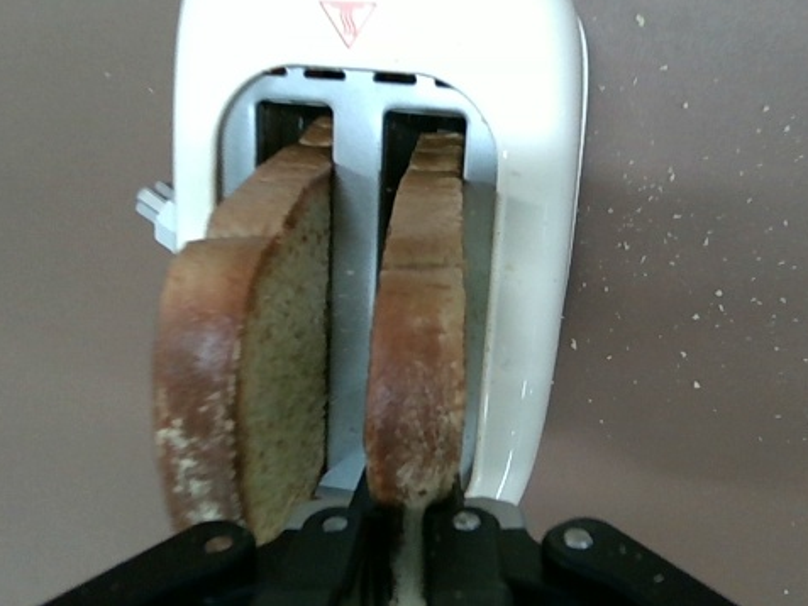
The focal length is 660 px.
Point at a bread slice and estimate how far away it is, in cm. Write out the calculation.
Pixel: (414, 420)
Edges: (372, 317), (462, 322)
Size in the image = sqrt((462 - 372)**2 + (322 - 317)**2) = 90 px
Real size ~ 1.7 cm
Depth = focal length * real size / size in the image = 660 * 1.7 / 90 = 12.5 cm
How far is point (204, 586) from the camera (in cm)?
10.3
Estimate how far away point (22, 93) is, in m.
0.398
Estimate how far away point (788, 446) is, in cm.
36.2
